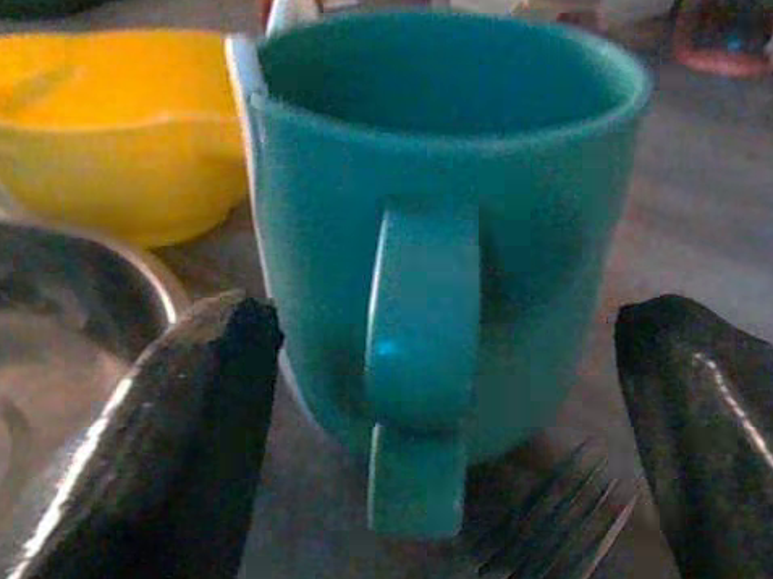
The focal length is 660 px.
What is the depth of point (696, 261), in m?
0.227
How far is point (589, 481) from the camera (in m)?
0.148
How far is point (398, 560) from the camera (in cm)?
13.3
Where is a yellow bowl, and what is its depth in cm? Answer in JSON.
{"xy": [109, 131], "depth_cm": 18.1}
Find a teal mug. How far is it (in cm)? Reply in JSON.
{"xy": [439, 159], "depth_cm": 9.1}
